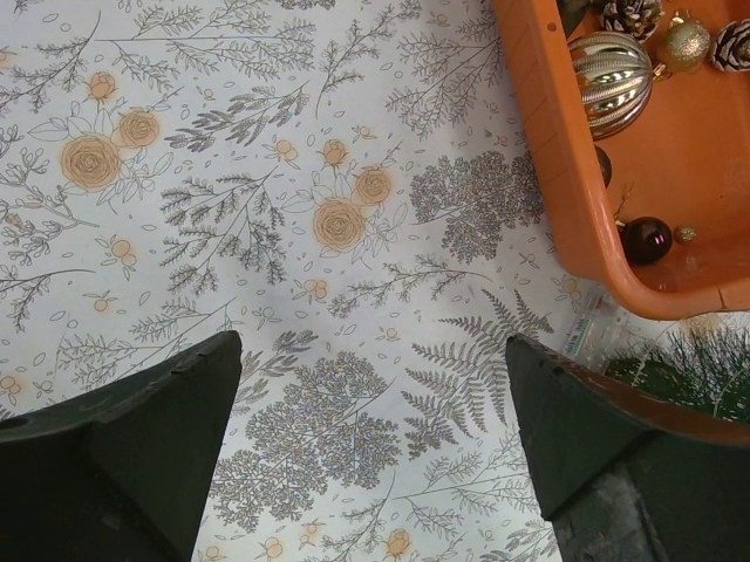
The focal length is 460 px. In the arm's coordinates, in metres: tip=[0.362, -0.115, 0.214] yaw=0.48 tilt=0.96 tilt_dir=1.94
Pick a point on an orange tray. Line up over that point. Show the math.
Orange tray: at (681, 163)
Going straight down, the gripper lands at: (330, 332)
Gap right in the image: about 0.303 m
Gap up in the image: about 0.152 m
Image right, in the arm's axes = (cos(yaw), sin(yaw)) = (cos(0.48), sin(0.48)) = (0.887, 0.462)
Image up, in the arm's axes = (-sin(yaw), cos(yaw)) = (-0.462, 0.887)
Move = gap right * image right + gap up * image up = 0.303 * (0.887, 0.462) + 0.152 * (-0.462, 0.887) = (0.199, 0.275) m
Target = tip + move = (0.362, -0.115) + (0.199, 0.275) = (0.561, 0.160) m
Distance to move = sqrt(0.199^2 + 0.275^2) = 0.339 m
Lined up before moving (within 0.02 m)? 0.339 >= 0.02, so no
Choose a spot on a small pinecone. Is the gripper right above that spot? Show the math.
Small pinecone: at (624, 20)
Going straight down, the gripper lands at: (330, 332)
Gap right in the image: about 0.221 m
Gap up in the image: about 0.249 m
Image right, in the arm's axes = (cos(yaw), sin(yaw)) = (cos(0.48), sin(0.48)) = (0.887, 0.462)
Image up, in the arm's axes = (-sin(yaw), cos(yaw)) = (-0.462, 0.887)
Move = gap right * image right + gap up * image up = 0.221 * (0.887, 0.462) + 0.249 * (-0.462, 0.887) = (0.081, 0.323) m
Target = tip + move = (0.362, -0.115) + (0.081, 0.323) = (0.443, 0.208) m
Distance to move = sqrt(0.081^2 + 0.323^2) = 0.333 m
Lined up (within 0.02 m)? 0.333 >= 0.02, so no
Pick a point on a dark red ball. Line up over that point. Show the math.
Dark red ball: at (647, 234)
Going straight down, the gripper lands at: (330, 332)
Gap right in the image: about 0.242 m
Gap up in the image: about 0.080 m
Image right, in the arm's axes = (cos(yaw), sin(yaw)) = (cos(0.48), sin(0.48)) = (0.887, 0.462)
Image up, in the arm's axes = (-sin(yaw), cos(yaw)) = (-0.462, 0.887)
Move = gap right * image right + gap up * image up = 0.242 * (0.887, 0.462) + 0.080 * (-0.462, 0.887) = (0.178, 0.183) m
Target = tip + move = (0.362, -0.115) + (0.178, 0.183) = (0.540, 0.068) m
Distance to move = sqrt(0.178^2 + 0.183^2) = 0.255 m
Lined up before moving (within 0.02 m)? 0.255 >= 0.02, so no
